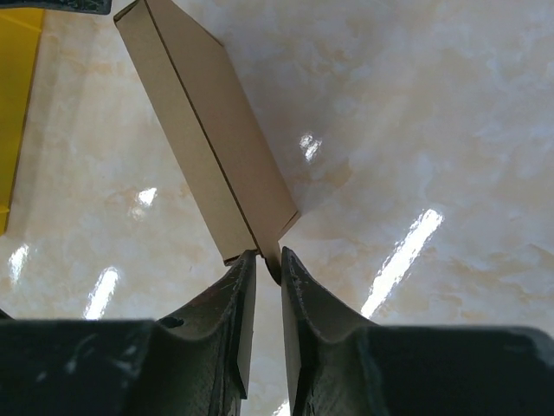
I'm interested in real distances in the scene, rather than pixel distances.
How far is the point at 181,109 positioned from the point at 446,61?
0.158 m

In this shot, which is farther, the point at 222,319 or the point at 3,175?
the point at 3,175

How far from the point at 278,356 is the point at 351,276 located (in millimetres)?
87

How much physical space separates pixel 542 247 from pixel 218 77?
0.720ft

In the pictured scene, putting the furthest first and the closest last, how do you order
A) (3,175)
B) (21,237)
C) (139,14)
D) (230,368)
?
(21,237)
(3,175)
(139,14)
(230,368)

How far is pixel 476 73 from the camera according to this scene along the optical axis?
19.8 cm

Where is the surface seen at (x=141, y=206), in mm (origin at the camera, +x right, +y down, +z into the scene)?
(-107, -3, 266)

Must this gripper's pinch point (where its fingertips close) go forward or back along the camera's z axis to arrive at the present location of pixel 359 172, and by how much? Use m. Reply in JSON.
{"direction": "forward", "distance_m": 0.074}

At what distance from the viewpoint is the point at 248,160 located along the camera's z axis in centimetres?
18.6

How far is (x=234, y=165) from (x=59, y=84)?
19.8cm

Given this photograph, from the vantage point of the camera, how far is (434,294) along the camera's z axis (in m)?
0.224

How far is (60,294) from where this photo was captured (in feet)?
0.989

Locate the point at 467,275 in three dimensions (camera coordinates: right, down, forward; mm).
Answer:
(123, 42, 217)

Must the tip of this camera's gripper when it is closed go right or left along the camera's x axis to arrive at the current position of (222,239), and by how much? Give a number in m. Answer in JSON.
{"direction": "left", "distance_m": 0.022}

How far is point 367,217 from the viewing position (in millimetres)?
227

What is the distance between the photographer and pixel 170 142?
0.161m

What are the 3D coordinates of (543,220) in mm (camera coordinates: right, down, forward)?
(161, 6, 202)

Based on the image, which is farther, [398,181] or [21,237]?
[21,237]

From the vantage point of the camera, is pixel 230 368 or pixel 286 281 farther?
pixel 286 281

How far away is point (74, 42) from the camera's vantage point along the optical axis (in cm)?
25.7

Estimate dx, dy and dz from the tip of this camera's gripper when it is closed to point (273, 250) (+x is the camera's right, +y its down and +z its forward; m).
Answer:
(0.002, -0.001, 0.018)

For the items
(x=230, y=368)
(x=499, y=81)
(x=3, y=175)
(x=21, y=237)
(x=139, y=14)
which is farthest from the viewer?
(x=21, y=237)

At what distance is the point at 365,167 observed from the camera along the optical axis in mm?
222

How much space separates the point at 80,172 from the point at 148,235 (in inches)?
3.07

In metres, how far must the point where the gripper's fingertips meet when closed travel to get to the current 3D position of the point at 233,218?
0.025

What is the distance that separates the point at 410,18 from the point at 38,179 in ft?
1.014

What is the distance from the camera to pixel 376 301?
0.234 m
